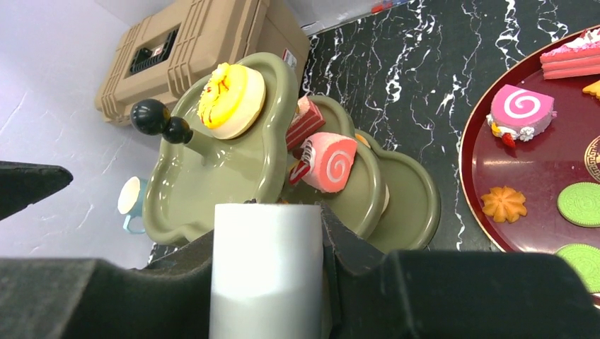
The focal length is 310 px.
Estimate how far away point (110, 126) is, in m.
0.716
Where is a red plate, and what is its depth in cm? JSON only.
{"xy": [550, 162], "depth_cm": 33.2}
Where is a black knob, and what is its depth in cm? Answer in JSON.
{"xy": [153, 121], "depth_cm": 23.2}
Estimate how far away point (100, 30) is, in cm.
70.9
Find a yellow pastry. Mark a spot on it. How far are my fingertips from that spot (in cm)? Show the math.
Where the fingertips would meet: at (284, 209), depth ≈ 14.9 cm
Yellow pastry: at (232, 99), depth ≈ 24.7 cm
Ahead = object depth - fingertip depth = 24.7 - 14.9 = 9.8 cm
Right of the fingertips ≈ -4.7 cm
Down from the fingertips ≈ -7.7 cm
Distance = √(ahead² + right² + down²) = √(9.8² + (-4.7)² + (-7.7)²) = 13.3 cm
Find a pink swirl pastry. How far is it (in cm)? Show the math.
Pixel: (330, 147)
Edges: (319, 189), (332, 133)
Span in pixels = √((332 - 319)² + (189 - 133)²) = 57 px
Real span ≈ 5.7 cm
Depth = focal length × real span / span in pixels = 310 × 5.7 / 57 = 31.0 cm
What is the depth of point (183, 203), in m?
0.289
